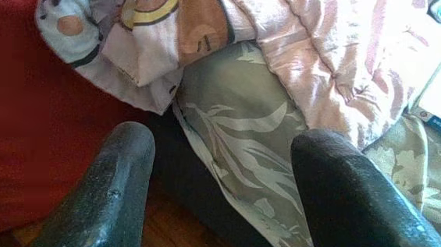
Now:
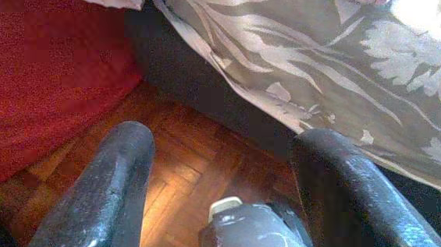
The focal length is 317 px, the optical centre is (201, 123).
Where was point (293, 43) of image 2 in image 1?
[282, 169]
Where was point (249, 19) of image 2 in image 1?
[248, 142]
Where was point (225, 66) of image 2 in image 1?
[221, 175]
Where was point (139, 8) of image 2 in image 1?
[161, 114]
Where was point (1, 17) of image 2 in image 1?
[46, 97]
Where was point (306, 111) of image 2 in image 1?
[286, 229]
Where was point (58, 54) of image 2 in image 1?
[79, 133]
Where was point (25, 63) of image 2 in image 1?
[50, 136]
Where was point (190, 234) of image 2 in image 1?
out of view
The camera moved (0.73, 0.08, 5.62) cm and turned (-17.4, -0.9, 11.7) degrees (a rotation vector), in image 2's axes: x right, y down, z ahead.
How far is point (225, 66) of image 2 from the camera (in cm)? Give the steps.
Same point in image 1: (221, 175)
Lens distortion: small
With the camera's turn undone = (221, 175) rotated by (17.4, 0.9, -11.7) degrees = (226, 73)
Disparity in y = 73 - 66 = 7 px, too small to triangulate
Estimated depth ≈ 40.8 cm
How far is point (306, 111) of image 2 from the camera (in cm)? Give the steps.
Same point in image 1: (286, 229)
Lens distortion: small
With the camera's turn undone = (286, 229) rotated by (17.4, 0.9, -11.7) degrees = (297, 111)
Disparity in x = 297 - 306 = -9 px, too small to triangulate
Estimated depth ≈ 39.2 cm
